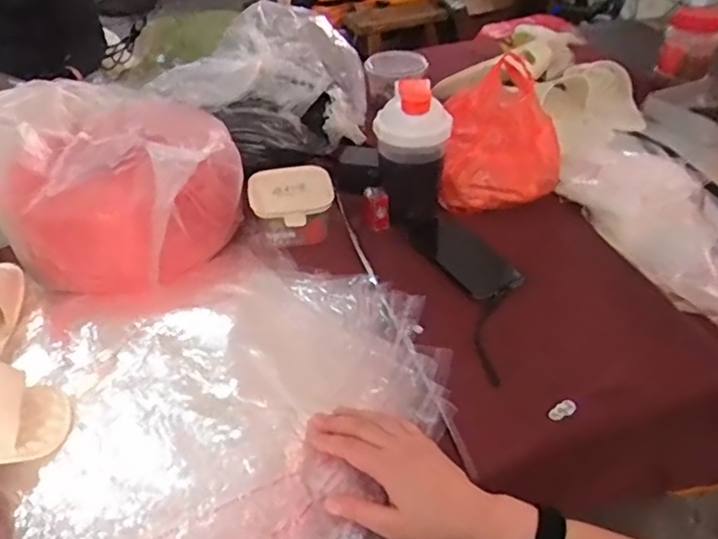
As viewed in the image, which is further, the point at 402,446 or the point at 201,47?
the point at 201,47

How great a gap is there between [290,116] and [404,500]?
68.9 centimetres

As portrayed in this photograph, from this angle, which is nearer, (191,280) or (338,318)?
(338,318)

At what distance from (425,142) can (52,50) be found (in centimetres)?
100.7

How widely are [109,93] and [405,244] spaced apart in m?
0.503

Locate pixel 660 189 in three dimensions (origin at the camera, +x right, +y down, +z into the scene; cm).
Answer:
(43.5, -11.5, 86.2)

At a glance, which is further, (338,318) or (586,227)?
(586,227)

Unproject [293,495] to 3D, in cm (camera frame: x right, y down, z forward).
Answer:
(-5.5, 19.1, 50.4)

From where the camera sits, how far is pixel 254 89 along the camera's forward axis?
1.007 m

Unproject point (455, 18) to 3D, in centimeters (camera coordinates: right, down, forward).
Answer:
(42.9, -111.2, 264.0)

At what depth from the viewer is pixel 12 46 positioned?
128.2 cm

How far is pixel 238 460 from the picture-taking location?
0.514 metres

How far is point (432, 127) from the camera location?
0.789m

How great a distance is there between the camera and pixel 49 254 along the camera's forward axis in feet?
2.365

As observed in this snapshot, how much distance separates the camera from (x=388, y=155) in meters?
0.800

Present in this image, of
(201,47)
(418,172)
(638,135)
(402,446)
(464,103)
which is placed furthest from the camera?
(201,47)

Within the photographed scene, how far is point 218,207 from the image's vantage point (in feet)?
2.437

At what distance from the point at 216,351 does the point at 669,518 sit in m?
1.197

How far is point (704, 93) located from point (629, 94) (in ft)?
0.474

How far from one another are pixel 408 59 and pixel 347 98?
303 millimetres

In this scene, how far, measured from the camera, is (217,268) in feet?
2.453

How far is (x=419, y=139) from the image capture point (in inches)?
31.21

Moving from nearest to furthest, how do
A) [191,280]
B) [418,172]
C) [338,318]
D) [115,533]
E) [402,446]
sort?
[115,533] → [402,446] → [338,318] → [191,280] → [418,172]
